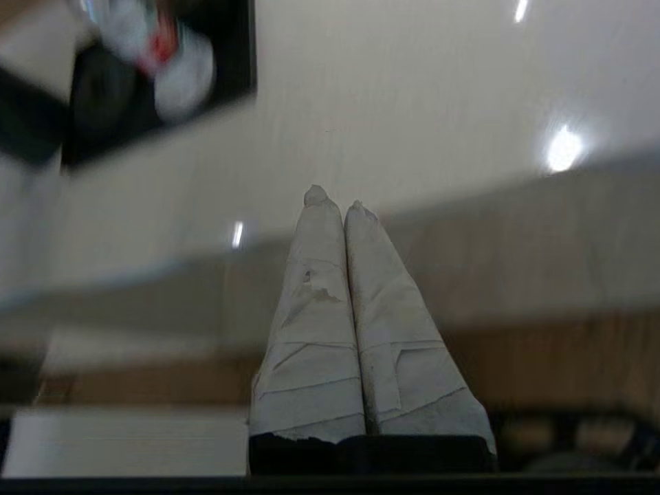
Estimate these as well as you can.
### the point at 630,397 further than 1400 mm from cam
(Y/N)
N

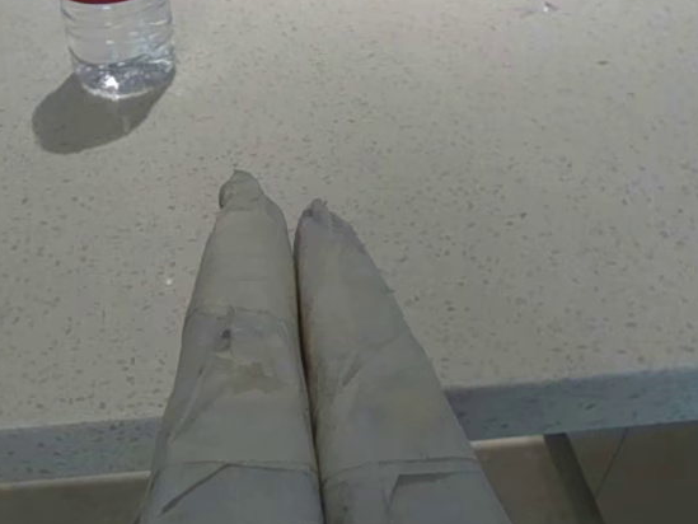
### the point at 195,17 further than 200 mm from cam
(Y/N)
Y

